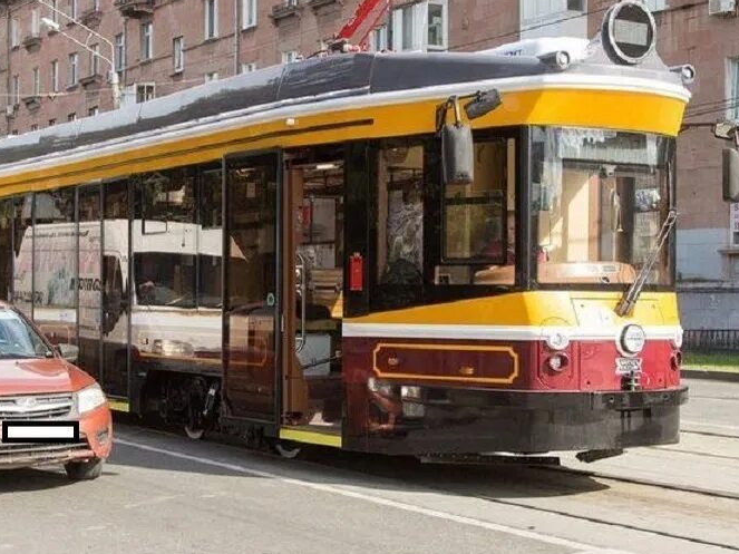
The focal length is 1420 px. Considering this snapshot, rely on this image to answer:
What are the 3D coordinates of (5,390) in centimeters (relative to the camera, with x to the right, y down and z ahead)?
(-264, 82, 1026)

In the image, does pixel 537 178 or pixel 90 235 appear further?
pixel 90 235

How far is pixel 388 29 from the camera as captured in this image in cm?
4138

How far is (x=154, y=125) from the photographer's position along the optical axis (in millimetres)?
13889

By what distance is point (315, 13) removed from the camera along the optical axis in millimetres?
44168

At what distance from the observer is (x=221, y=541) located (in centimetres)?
856

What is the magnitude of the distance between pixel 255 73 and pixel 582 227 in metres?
3.57

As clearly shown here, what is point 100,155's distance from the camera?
49.1 feet

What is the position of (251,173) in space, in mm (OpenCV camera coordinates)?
(-1008, -884, 12073)

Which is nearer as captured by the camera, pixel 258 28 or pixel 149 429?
pixel 149 429

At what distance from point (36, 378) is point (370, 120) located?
10.5 feet

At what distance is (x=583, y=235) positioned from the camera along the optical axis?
33.7ft

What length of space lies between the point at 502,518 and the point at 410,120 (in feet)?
10.2

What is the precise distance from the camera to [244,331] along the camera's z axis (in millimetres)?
12006

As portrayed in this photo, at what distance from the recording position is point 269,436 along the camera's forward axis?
1208 cm

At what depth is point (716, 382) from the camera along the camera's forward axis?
25.1 meters

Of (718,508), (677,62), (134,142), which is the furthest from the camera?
(677,62)

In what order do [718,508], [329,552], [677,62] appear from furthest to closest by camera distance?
1. [677,62]
2. [718,508]
3. [329,552]

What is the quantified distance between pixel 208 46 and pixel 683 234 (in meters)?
22.5

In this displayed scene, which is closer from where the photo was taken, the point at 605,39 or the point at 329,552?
the point at 329,552

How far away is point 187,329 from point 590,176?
4.40 metres

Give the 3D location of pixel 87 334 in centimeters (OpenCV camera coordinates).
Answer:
(-304, 62, 1526)

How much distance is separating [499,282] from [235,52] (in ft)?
129
